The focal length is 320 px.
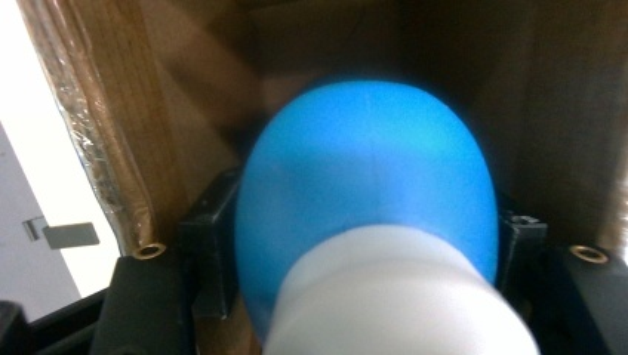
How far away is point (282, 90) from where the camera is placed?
218mm

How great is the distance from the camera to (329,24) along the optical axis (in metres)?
0.205

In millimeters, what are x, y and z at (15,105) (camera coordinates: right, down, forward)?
(-227, -55, 243)

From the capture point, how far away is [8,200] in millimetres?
294

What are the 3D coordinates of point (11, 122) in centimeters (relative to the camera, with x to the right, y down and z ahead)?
(-23.5, -4.3, 24.7)

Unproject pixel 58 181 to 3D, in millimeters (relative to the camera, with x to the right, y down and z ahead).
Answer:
(-211, 3, 262)

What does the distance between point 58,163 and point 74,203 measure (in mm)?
35

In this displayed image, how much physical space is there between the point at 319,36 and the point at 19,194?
1.001 ft

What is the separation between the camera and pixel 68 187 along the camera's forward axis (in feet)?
0.864

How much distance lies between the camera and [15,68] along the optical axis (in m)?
0.233

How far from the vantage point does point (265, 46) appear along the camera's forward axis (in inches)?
8.25

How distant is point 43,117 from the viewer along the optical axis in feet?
0.802

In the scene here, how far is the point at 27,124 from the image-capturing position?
0.811ft

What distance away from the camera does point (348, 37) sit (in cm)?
20.7
